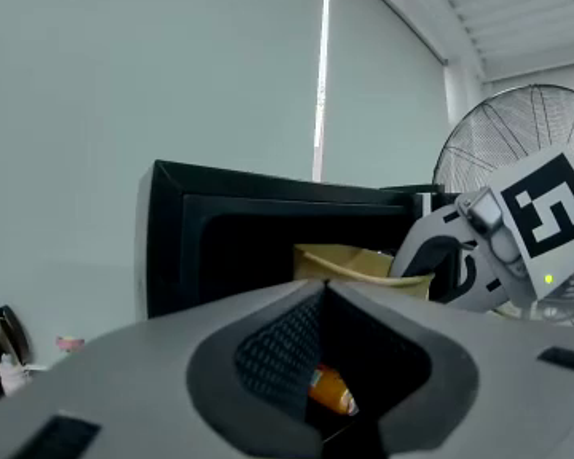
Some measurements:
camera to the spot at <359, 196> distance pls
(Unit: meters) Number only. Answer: 0.263
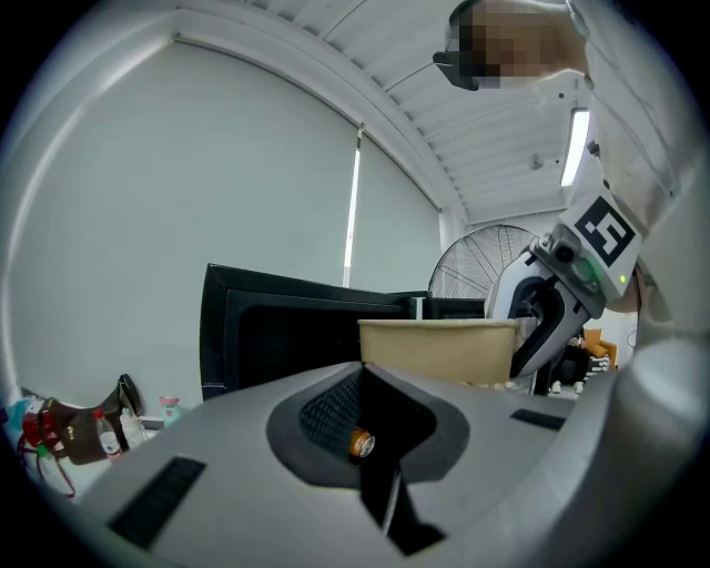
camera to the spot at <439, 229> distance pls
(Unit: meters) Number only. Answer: 2.381
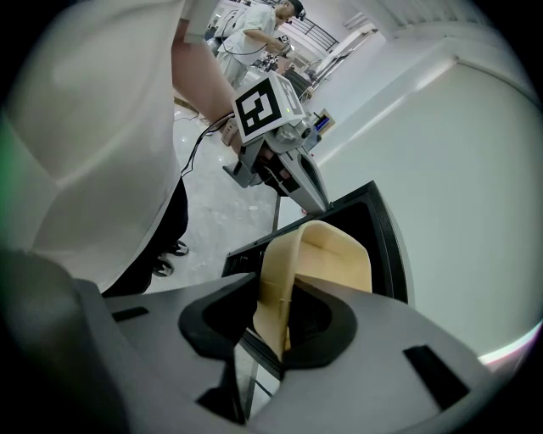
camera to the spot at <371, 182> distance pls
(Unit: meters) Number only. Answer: 0.225
